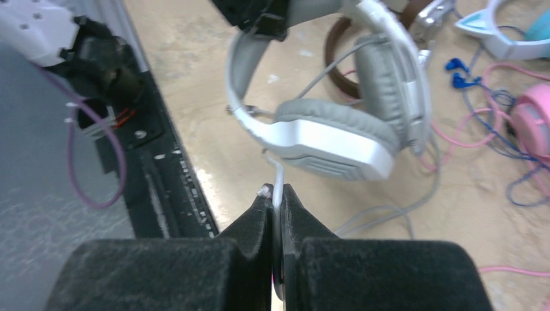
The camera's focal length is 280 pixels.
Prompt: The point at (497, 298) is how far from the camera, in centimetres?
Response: The camera is 34.5 cm from the point at (497, 298).

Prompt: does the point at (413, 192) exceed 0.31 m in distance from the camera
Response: yes

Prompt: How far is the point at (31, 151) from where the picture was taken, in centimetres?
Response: The depth is 48.2 cm.

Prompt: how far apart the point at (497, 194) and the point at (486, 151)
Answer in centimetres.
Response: Around 5.9 cm.

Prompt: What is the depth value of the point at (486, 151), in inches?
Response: The camera is 15.4 in from the point at (486, 151).

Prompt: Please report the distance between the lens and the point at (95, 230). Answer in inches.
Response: 17.0 in, roughly.

